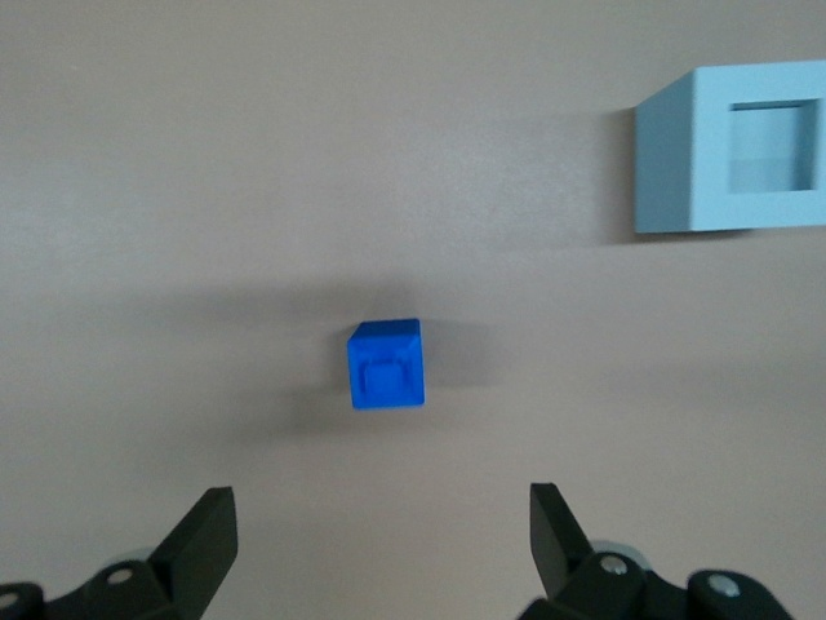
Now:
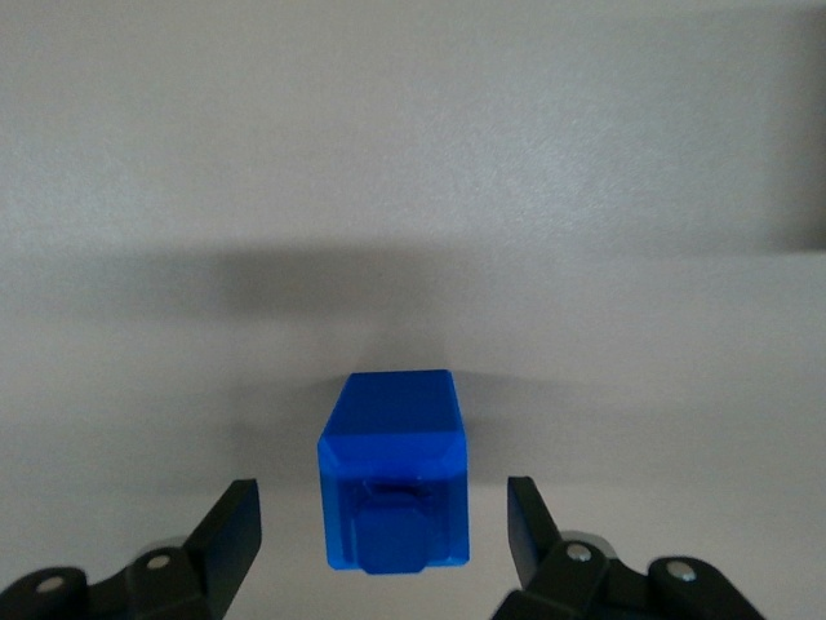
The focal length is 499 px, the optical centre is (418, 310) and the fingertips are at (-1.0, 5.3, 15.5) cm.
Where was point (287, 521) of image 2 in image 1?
[329, 413]
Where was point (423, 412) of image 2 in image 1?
[399, 328]
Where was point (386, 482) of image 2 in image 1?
[379, 359]
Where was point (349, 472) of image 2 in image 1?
[361, 355]
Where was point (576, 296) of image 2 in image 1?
[489, 273]
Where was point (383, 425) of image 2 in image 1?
[380, 336]
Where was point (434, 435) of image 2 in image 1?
[404, 337]
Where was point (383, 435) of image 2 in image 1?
[380, 338]
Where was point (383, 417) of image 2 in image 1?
[380, 334]
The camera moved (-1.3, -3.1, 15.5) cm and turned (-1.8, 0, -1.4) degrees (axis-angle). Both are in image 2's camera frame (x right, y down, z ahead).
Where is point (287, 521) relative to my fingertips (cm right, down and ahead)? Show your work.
Match in image 1: (329, 413)
Lens distortion: small
Corrected for the turn = (329, 413) rotated by (1.8, 0, 1.4) degrees = (327, 395)
Disparity in y = 395 - 521 = -126 px
Pixels from centre = 395 - 310 = 85 px
Depth = (focal length * move down - pixels from centre * move ahead) / disparity = (499 * (-3.1) - 85 * 15.5) / (-126) = (-1546.9 - 1317.5) / (-126) = -2864.4 / (-126) = 22.7 cm
Right of the camera = (x - centre x) * depth / focal length = (287 - 418) * 22.7 / 499 = -6.0 cm
Down from the camera = (y - centre y) * depth / focal length = (521 - 310) * 22.7 / 499 = 9.6 cm
From the fingertips = (right, down, depth) - fingertips = (-6.0, 9.6, 22.7) - (-1.0, 5.3, 15.5) = (-5.0, 4.3, 7.2) cm
Between the fingers? no
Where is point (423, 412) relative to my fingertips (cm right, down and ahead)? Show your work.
Match in image 1: (399, 328)
Lens distortion: small
Corrected for the turn = (399, 328) rotated by (1.8, 0, 1.4) degrees = (399, 312)
Disparity in y = 312 - 412 = -100 px
Pixels from centre = 312 - 310 = 2 px
Depth = (focal length * move down - pixels from centre * move ahead) / disparity = (499 * (-3.1) - 2 * 15.5) / (-100) = (-1546.9 - 31) / (-100) = -1577.9 / (-100) = 15.8 cm
Right of the camera = (x - centre x) * depth / focal length = (423 - 418) * 15.8 / 499 = 0.2 cm
Down from the camera = (y - centre y) * depth / focal length = (412 - 310) * 15.8 / 499 = 3.2 cm
From the fingertips = (right, down, depth) - fingertips = (0.2, 3.2, 15.8) - (-1.0, 5.3, 15.5) = (1.2, -2.1, 0.3) cm
Between the fingers? no
